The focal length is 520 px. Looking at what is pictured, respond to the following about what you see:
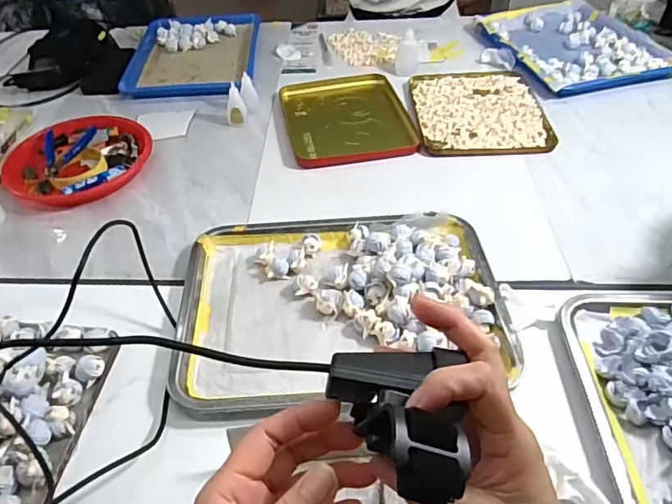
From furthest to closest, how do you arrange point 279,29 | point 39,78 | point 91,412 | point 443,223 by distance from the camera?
point 279,29
point 39,78
point 443,223
point 91,412

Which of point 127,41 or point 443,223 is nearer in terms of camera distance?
point 443,223

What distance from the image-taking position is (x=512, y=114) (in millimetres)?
857

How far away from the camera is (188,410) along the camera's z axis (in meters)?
0.488

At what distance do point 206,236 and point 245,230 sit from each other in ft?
0.167

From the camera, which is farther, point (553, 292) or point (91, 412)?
point (553, 292)

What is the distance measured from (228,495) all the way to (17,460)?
1.018 ft

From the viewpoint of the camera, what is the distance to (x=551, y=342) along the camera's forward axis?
0.547 meters

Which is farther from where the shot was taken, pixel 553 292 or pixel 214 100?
pixel 214 100

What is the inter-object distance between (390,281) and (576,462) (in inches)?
9.27

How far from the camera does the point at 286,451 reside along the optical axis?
0.917ft

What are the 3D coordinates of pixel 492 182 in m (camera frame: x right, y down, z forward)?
(0.218, -0.098, 0.745)

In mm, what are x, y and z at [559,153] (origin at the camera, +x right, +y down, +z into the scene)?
(324, -143, 778)

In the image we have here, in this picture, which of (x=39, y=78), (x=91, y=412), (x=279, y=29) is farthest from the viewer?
(x=279, y=29)

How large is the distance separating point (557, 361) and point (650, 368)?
0.251 ft

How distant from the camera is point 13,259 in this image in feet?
2.212

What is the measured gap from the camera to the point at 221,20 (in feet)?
3.824

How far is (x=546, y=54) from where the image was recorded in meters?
0.984

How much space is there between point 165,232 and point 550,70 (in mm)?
716

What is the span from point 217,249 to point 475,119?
1.548ft

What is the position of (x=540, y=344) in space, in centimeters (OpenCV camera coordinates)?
(21.3, 9.7, 55.7)

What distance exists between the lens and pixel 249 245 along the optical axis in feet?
2.177

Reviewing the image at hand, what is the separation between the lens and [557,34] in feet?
3.440
